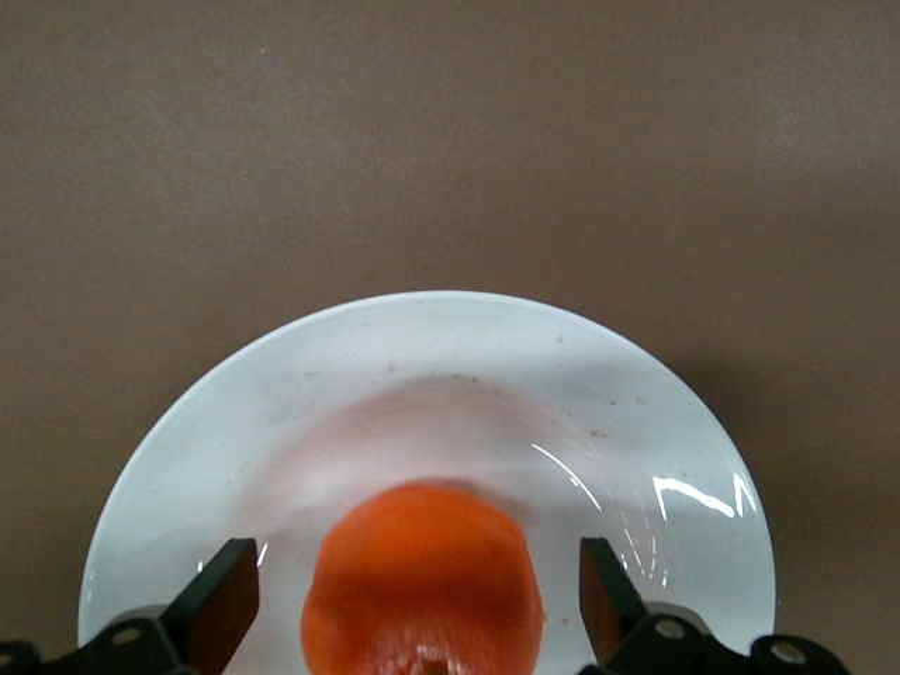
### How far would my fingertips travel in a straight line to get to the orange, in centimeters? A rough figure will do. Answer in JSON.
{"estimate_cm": 1}

